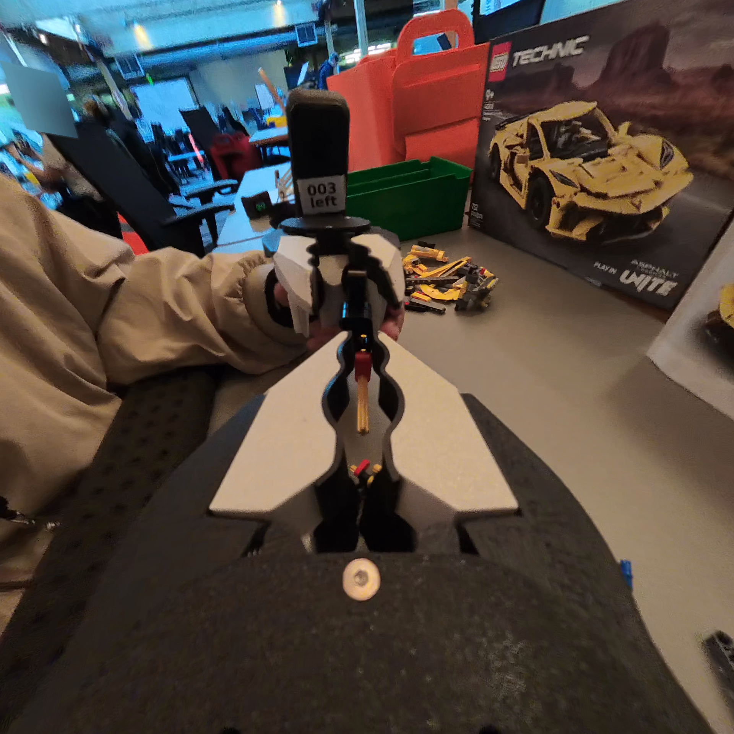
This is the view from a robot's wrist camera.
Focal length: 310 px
- How far from the camera would you say point x=542, y=341 is?
A. 345 millimeters
B. 584 millimeters
- A
- Compute the depth of point x=617, y=142 in camera coordinates.
A. 2940 millimeters
B. 1433 millimeters
C. 699 millimeters
D. 341 millimeters
- D
- How much more distant than point x=553, y=543 is point x=644, y=570?
A. 125 millimeters
B. 226 millimeters
- A
